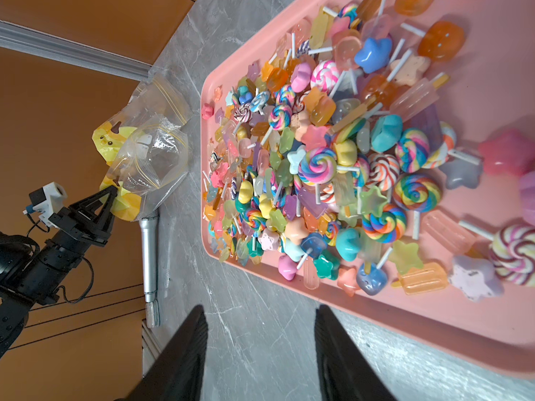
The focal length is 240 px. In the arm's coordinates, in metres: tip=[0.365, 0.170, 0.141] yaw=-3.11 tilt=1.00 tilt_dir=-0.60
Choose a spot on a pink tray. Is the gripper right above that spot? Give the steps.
Pink tray: pixel (522, 334)
Where the gripper would land: (394, 265)
Gap right in the image ≈ 0.059 m
Gap up in the image ≈ -0.021 m
Image right, in the arm's axes = (cos(yaw), sin(yaw)) = (cos(-3.11), sin(-3.11)) = (-1.000, -0.032)
Image up, in the arm's axes = (-sin(yaw), cos(yaw)) = (0.032, -1.000)
Move = gap right × image right + gap up × image up = 0.059 × (-1.000, -0.032) + (-0.021) × (0.032, -1.000) = (-0.060, 0.019) m
New position = tip + move = (0.365, 0.170) + (-0.060, 0.019) = (0.305, 0.189) m
Length of the move = √((-0.060)² + 0.019²) = 0.063 m
Lined up (within 0.02 m)? 0.063 ≥ 0.02, so no
